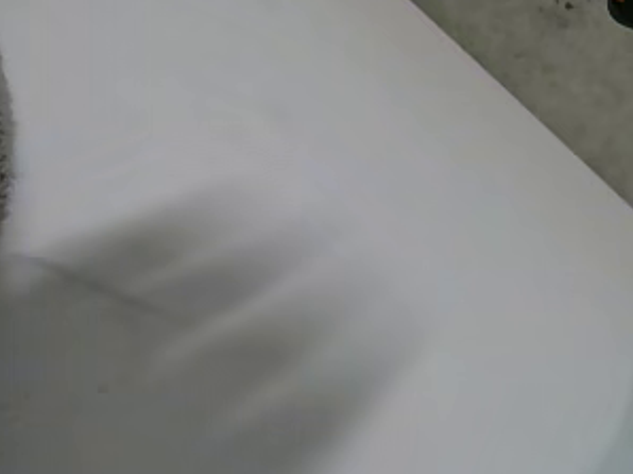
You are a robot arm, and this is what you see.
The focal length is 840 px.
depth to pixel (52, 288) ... 0.215 metres.
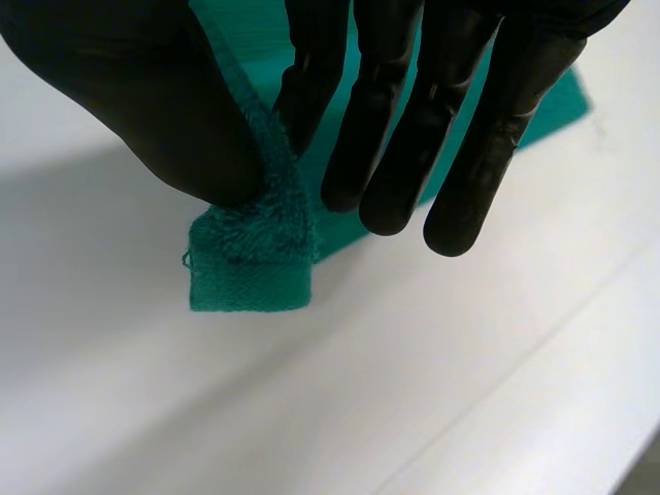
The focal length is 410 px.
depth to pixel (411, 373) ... 0.232 metres.
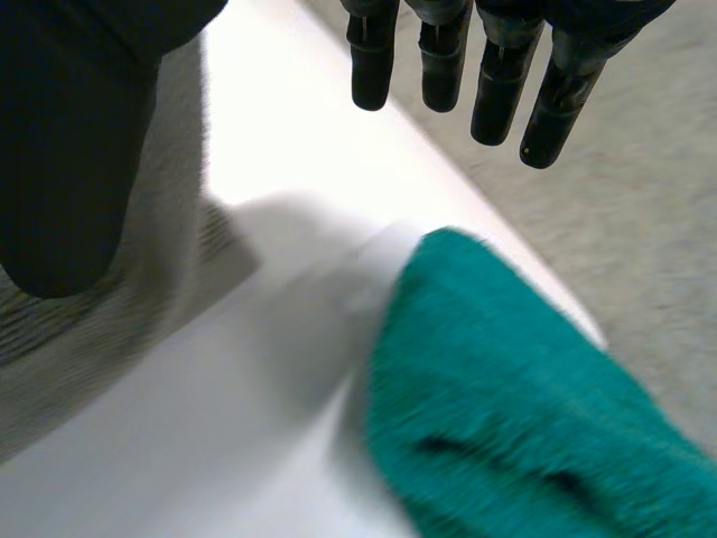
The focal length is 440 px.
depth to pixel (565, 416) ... 0.122 metres.
